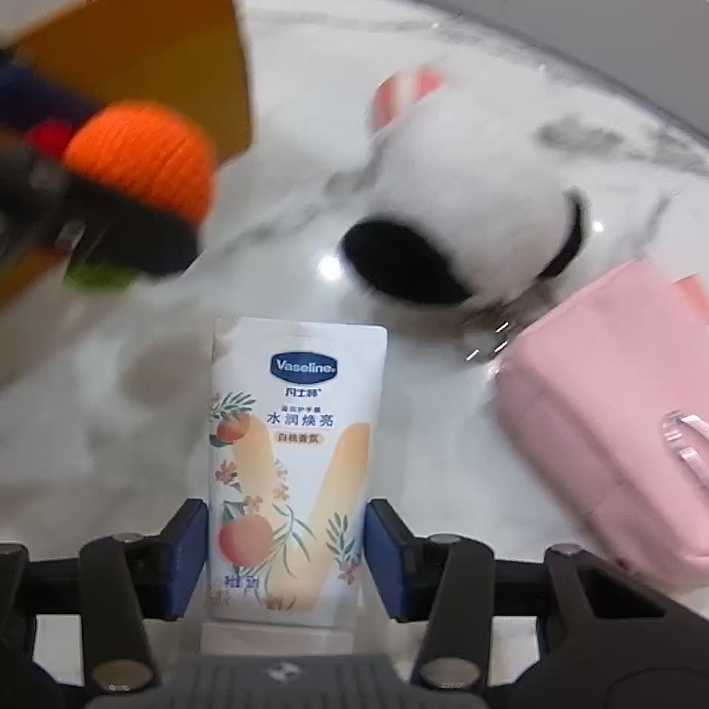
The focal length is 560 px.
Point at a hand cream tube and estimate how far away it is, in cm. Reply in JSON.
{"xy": [295, 404], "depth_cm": 13.9}
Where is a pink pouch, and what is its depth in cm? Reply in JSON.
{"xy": [593, 387], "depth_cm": 16.4}
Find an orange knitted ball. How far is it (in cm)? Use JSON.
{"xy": [141, 148], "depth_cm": 11.8}
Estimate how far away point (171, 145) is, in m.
0.12
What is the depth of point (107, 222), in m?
0.10
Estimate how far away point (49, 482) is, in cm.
20.3
